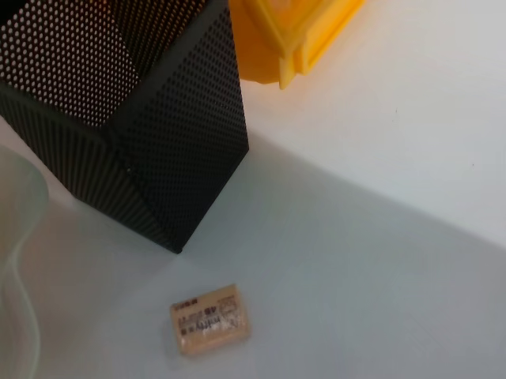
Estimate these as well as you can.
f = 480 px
**Question:** Give your best guess for how wide the eraser is. I need it in cm. Format: JSON
**Answer:** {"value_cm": 3.2}

**Question:** Checking: how far is the eraser from my camera right now, in cm? Format: JSON
**Answer:** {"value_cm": 21.3}

